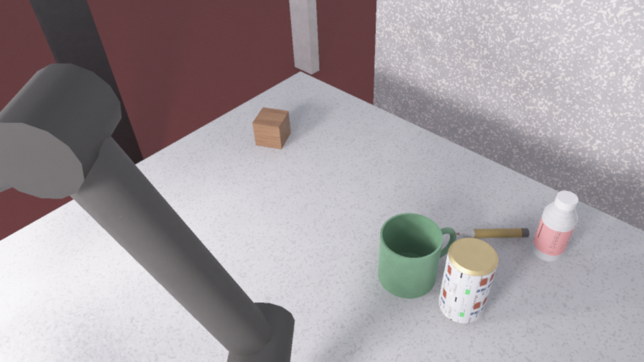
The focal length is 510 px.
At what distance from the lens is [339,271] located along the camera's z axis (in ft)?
2.719

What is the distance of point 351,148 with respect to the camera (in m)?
1.062

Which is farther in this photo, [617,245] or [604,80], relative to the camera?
[604,80]

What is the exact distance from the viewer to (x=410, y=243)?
0.831 m

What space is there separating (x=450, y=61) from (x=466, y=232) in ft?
2.107

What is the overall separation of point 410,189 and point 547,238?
0.259m

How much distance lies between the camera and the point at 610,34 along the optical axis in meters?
1.045

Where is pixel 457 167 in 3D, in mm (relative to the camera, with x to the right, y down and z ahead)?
(265, -26, 1004)

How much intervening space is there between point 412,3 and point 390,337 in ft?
3.046

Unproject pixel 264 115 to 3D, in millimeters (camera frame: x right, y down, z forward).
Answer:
(-120, -136, 1061)

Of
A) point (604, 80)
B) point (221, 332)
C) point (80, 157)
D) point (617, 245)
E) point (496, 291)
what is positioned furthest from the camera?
point (604, 80)

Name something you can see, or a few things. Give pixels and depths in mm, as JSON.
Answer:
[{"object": "marker", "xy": [496, 233], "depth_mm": 858}, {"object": "mug", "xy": [411, 243], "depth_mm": 832}, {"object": "bottle", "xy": [555, 227], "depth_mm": 777}, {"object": "cube", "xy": [272, 128], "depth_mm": 1037}]

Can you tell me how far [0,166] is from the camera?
32.5 centimetres

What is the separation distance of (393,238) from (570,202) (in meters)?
0.266

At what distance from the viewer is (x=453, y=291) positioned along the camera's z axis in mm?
710

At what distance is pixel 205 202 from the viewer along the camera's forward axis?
0.961 m

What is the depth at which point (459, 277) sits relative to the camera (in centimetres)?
68.4

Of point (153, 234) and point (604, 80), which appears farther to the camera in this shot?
point (604, 80)
